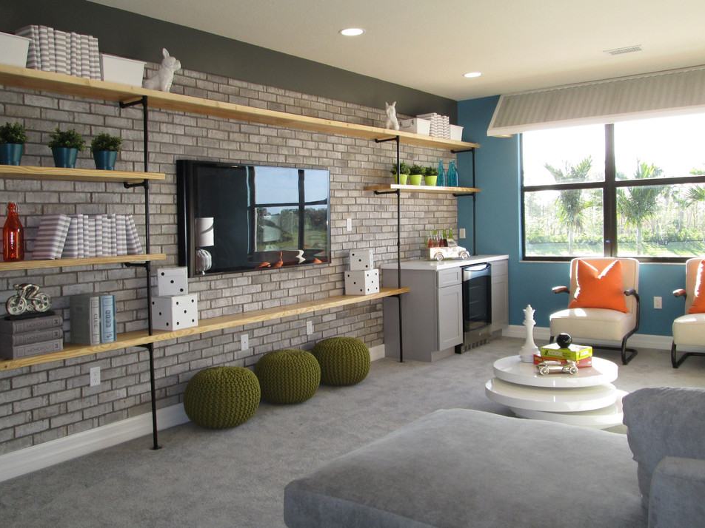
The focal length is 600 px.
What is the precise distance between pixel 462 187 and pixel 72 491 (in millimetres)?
4798

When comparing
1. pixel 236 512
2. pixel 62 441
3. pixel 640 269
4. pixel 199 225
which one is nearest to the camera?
pixel 236 512

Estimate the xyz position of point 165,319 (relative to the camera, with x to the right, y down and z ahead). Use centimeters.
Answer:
(-110, 33, 355)

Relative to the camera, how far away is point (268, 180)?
14.2 feet

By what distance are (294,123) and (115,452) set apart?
8.14 ft

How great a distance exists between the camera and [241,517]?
2.59 meters

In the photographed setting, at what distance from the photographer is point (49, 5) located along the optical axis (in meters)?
3.18

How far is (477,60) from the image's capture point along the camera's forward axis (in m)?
4.91

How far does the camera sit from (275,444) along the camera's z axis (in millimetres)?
3438

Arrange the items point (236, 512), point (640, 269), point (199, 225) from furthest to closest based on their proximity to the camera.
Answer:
point (640, 269), point (199, 225), point (236, 512)

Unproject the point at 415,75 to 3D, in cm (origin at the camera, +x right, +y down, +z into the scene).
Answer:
(56, -168, 537)

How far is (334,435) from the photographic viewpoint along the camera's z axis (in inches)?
141

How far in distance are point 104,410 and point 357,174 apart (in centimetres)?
285

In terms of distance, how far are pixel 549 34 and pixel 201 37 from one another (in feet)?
7.90

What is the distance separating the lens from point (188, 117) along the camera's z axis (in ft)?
12.7

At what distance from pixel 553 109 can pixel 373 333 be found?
112 inches

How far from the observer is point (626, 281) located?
217 inches

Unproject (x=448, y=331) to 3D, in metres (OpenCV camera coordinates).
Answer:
(0.86, 0.61, 5.42)

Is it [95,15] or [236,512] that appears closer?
[236,512]

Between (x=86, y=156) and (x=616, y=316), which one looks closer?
(x=86, y=156)

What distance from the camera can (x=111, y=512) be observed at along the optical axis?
2677 millimetres

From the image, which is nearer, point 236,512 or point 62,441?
point 236,512

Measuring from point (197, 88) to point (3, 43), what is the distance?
131 centimetres
